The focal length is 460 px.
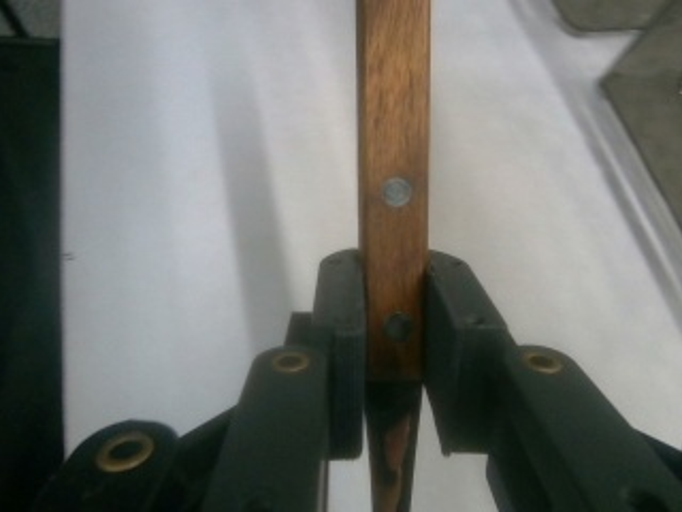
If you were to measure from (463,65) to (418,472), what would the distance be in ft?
0.581

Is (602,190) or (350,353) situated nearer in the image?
(350,353)

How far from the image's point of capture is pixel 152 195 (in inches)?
6.42

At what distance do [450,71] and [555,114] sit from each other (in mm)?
53

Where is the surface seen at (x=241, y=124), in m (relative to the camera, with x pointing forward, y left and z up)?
(0.181, 0.039, 0.051)

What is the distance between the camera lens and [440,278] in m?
0.084

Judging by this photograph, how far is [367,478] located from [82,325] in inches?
3.86

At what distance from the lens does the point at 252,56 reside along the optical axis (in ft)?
0.642

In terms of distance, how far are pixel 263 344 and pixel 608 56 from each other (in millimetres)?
230

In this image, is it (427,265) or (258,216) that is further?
(258,216)

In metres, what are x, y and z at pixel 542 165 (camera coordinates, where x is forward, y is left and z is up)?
(0.202, -0.089, 0.040)

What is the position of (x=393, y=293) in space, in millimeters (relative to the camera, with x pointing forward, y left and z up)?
(86, -10, -7)

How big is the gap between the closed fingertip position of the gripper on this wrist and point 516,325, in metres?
0.081

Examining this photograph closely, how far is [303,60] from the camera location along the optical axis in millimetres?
200

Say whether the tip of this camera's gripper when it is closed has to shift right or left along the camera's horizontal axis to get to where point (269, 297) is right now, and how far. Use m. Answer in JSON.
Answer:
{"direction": "left", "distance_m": 0.035}

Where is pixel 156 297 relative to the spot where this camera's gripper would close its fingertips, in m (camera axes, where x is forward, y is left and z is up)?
(0.038, 0.070, -0.005)

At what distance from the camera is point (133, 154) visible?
168 mm

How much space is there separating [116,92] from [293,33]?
0.079 m

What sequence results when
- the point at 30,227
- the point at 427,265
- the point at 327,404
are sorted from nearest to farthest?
the point at 327,404, the point at 427,265, the point at 30,227

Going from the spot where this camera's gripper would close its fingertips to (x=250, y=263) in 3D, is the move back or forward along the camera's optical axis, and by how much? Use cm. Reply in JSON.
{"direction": "forward", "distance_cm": 4.8}

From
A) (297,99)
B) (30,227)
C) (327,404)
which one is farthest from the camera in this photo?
(297,99)

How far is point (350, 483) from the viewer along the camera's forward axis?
0.442 ft

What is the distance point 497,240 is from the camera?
18.2 centimetres

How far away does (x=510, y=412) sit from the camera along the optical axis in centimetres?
6.5

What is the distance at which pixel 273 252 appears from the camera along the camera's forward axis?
0.535ft

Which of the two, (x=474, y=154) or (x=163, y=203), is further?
(x=474, y=154)

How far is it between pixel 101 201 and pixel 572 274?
0.178 m
